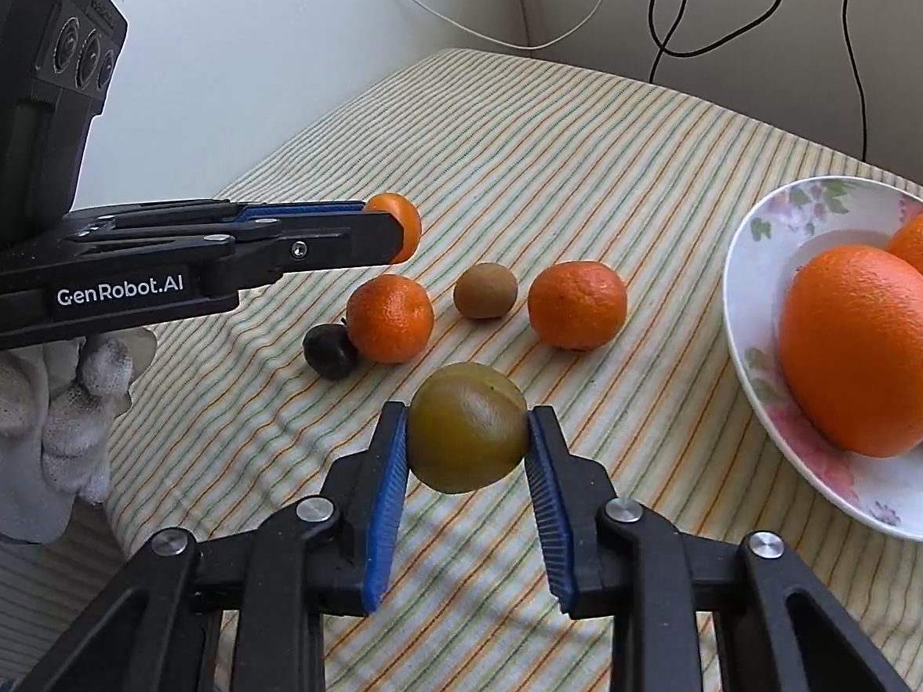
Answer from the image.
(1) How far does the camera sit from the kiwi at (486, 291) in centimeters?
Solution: approx. 20.2 centimeters
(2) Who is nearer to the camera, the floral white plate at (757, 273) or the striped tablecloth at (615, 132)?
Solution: the floral white plate
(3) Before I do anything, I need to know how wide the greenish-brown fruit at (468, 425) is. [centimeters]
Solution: approx. 2.8 centimeters
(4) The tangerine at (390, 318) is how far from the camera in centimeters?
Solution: approx. 18.7 centimeters
